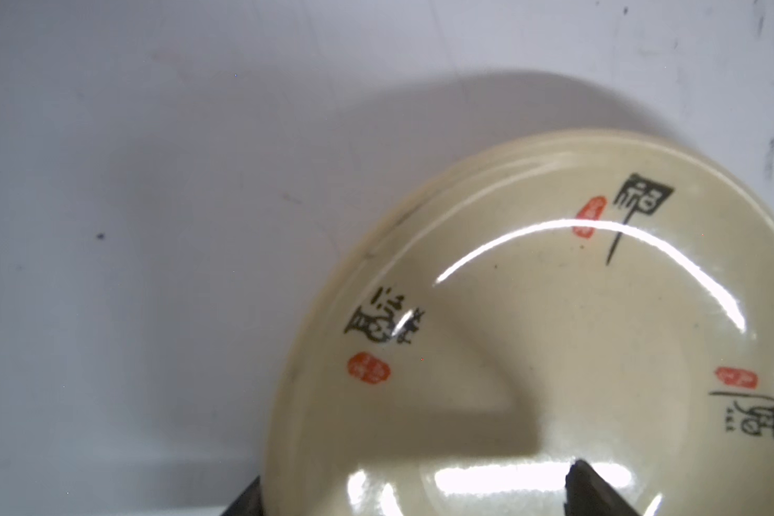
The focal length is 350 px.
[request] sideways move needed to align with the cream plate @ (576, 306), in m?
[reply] right: 0.042
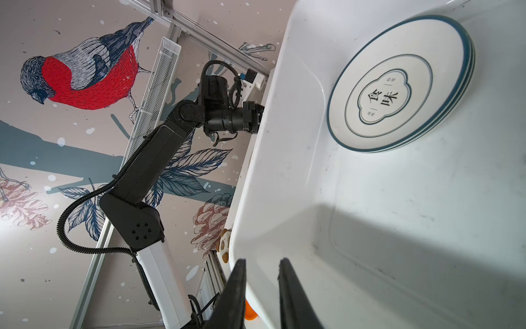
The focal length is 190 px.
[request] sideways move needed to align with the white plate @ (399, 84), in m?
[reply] right: 0.192
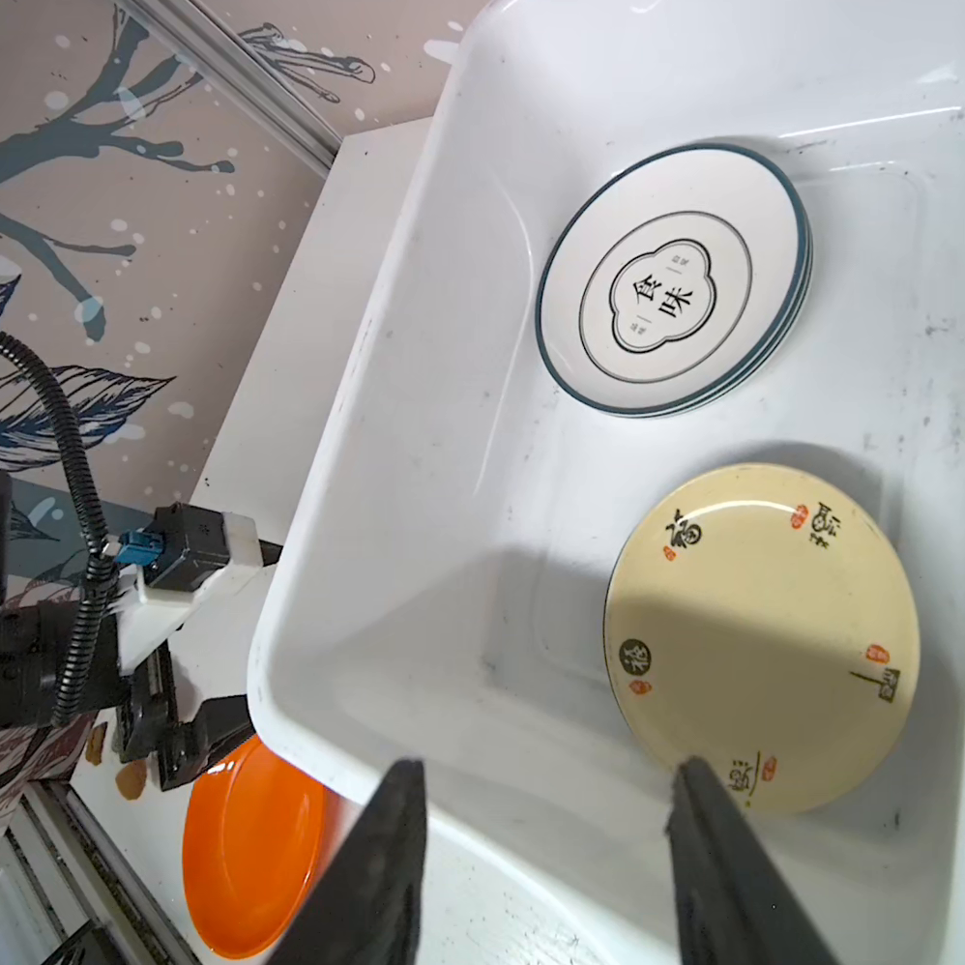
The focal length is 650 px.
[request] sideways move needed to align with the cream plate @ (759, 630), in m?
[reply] right: 0.107
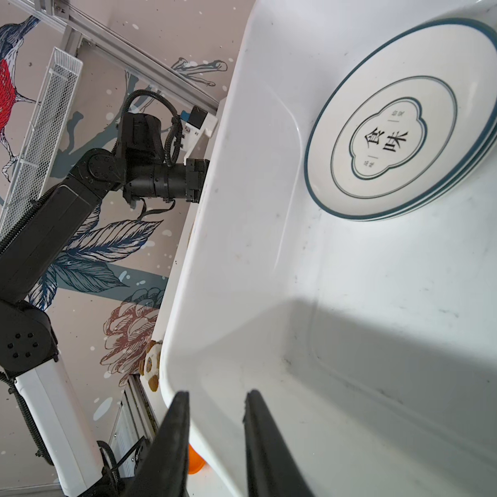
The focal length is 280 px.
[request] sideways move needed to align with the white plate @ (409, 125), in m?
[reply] right: 0.183
